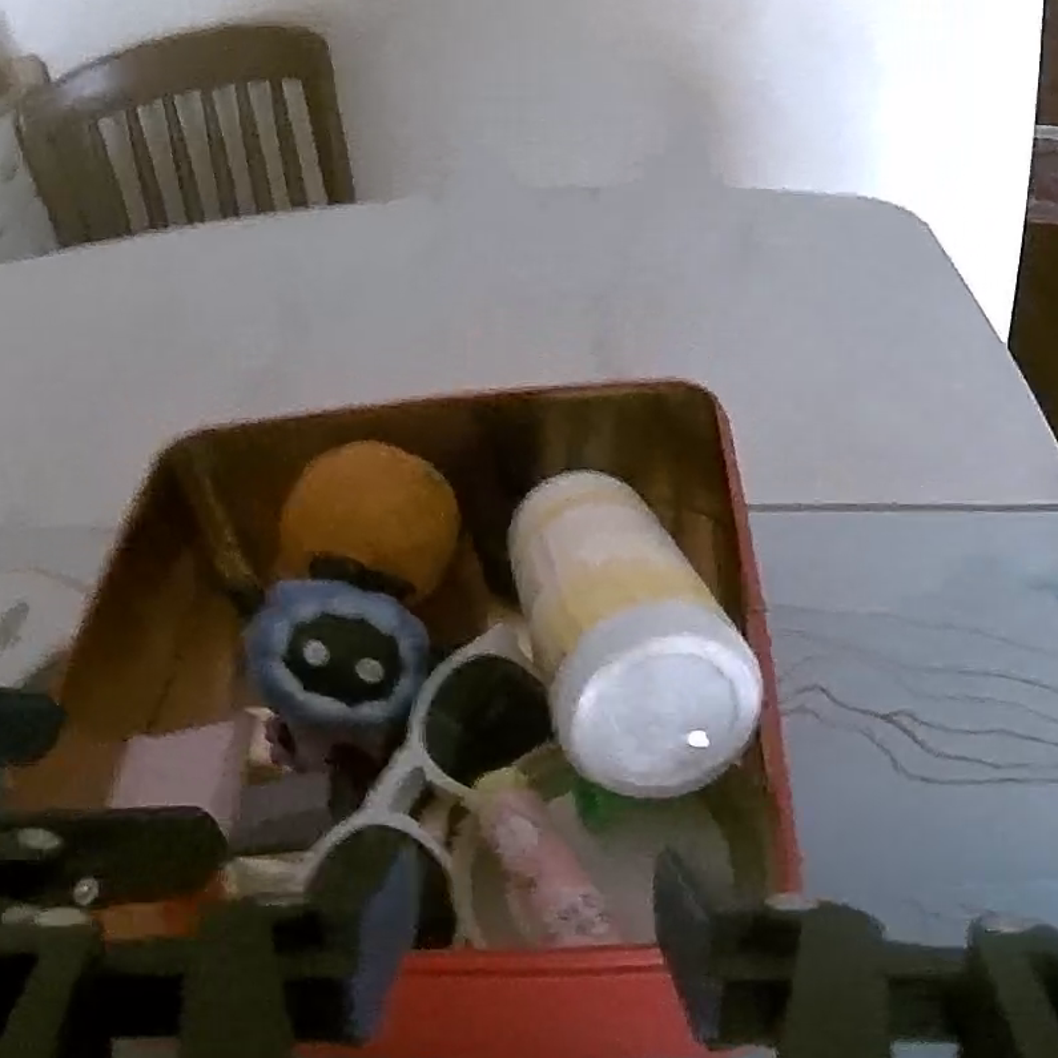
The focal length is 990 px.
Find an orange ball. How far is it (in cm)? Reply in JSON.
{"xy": [367, 514], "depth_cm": 28.3}
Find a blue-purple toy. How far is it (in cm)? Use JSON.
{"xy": [328, 660], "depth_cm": 25.0}
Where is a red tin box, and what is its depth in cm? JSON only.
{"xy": [760, 680], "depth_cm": 20.6}
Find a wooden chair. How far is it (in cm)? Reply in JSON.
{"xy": [201, 135], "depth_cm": 110.2}
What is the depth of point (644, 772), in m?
0.210
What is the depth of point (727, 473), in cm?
26.2
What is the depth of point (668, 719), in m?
0.204
